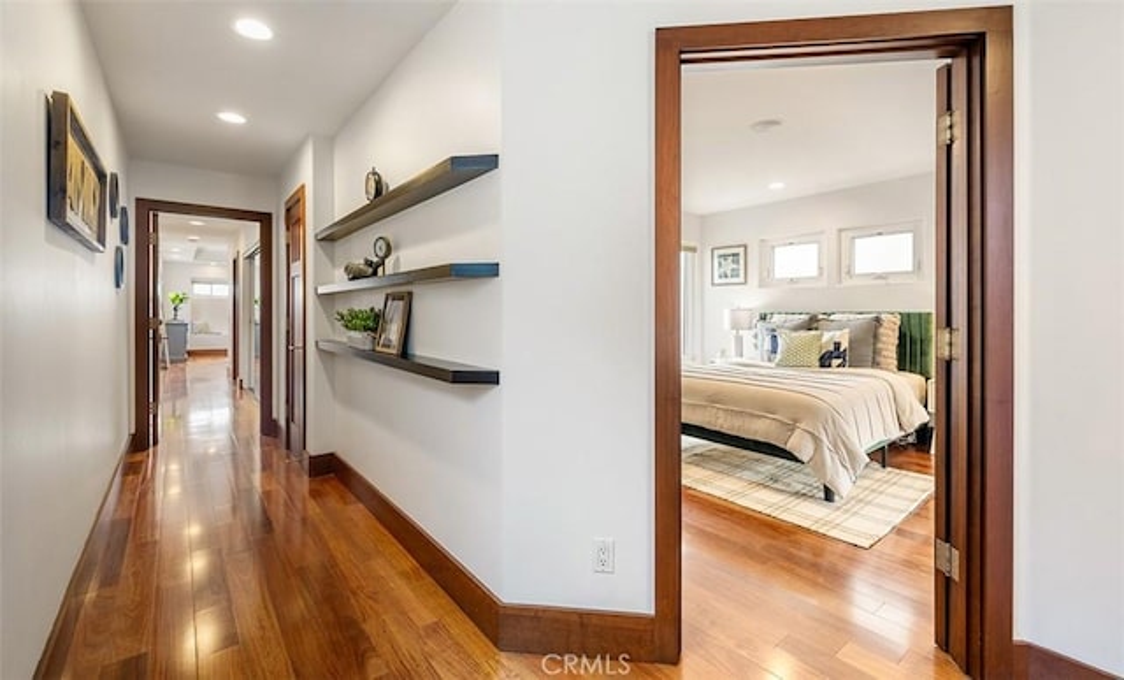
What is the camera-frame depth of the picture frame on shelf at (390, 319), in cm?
248.8
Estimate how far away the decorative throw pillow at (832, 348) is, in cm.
445.3
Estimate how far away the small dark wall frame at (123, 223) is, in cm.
354.7
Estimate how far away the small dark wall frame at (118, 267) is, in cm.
328.6
